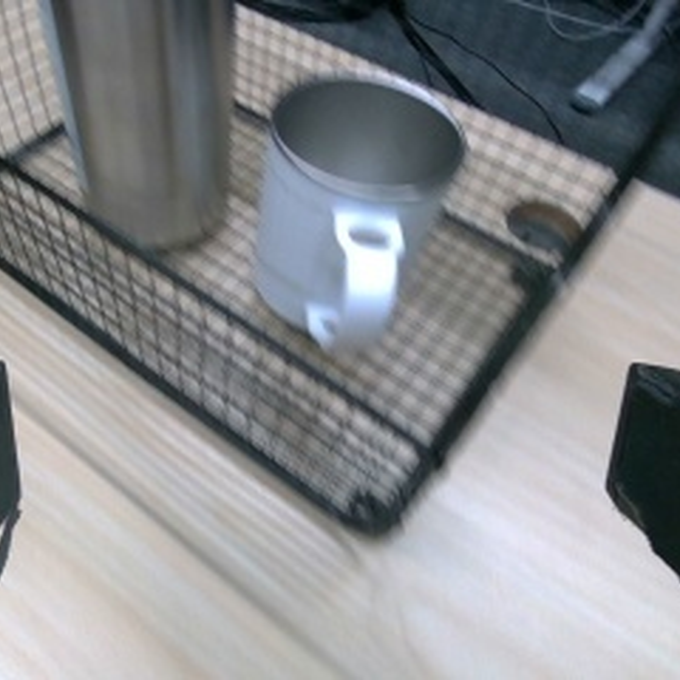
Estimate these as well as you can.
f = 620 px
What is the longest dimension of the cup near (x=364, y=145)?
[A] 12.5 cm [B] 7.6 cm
A

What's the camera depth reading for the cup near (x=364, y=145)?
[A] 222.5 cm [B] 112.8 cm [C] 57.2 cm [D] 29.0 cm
D

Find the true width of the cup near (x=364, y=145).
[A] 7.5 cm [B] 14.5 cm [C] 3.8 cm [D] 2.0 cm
A

